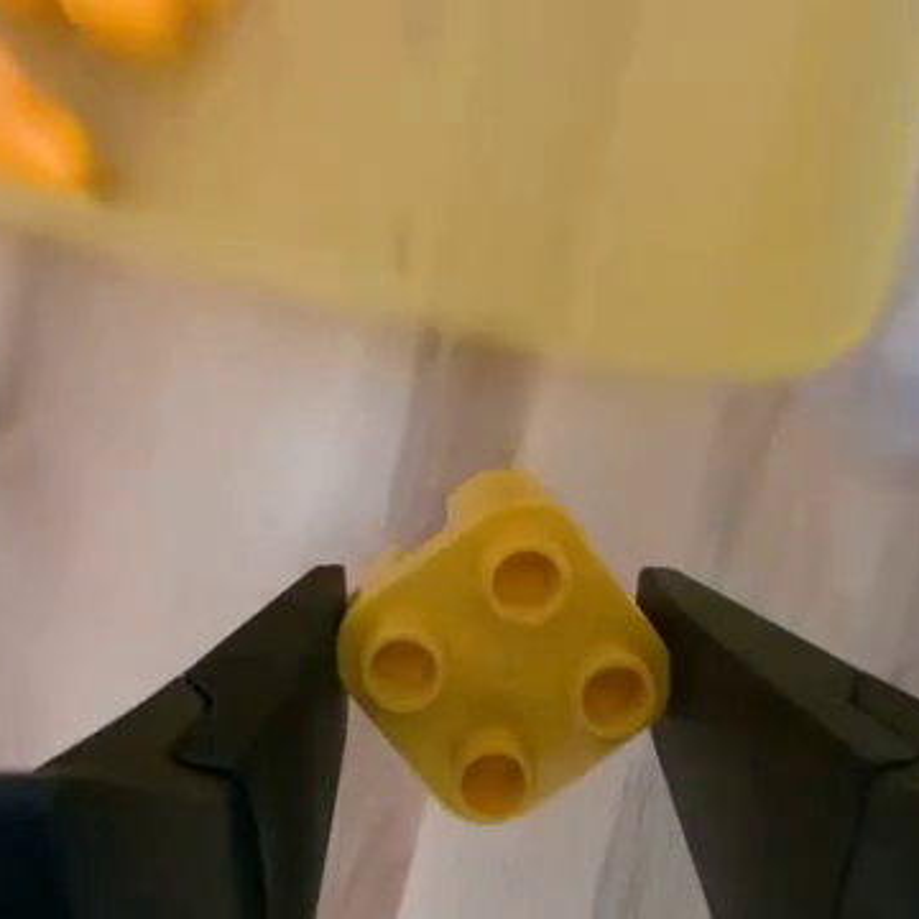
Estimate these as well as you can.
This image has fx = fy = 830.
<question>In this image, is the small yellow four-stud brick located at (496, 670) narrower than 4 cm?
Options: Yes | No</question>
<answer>Yes</answer>
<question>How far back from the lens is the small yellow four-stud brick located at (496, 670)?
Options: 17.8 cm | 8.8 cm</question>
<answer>8.8 cm</answer>
